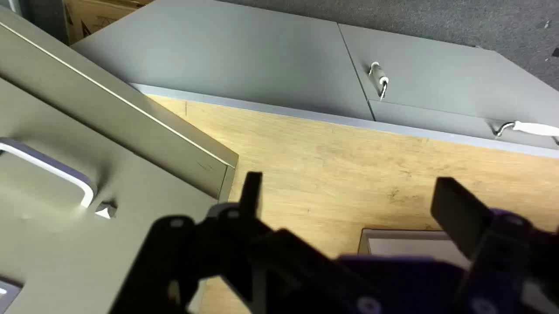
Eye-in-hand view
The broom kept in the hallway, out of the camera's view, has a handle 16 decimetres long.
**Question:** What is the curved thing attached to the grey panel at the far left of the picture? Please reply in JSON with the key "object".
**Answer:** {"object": "handle"}

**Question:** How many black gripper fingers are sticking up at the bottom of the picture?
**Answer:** There are two black gripper fingers sticking up.

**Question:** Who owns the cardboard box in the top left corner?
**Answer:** The photo doesn't show who owns the cardboard box, so I can't tell.

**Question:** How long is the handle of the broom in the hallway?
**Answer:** The broom's handle is 16 decimetres long.

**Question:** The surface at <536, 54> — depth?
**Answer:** The depth is 139.2 cm.

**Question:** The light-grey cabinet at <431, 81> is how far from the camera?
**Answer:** Roughly 77.8 cm from the viewpoint.

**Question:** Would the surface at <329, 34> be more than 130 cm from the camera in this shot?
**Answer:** nope

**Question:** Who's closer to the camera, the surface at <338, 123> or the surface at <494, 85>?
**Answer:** The surface at <338, 123> is the nearer one.

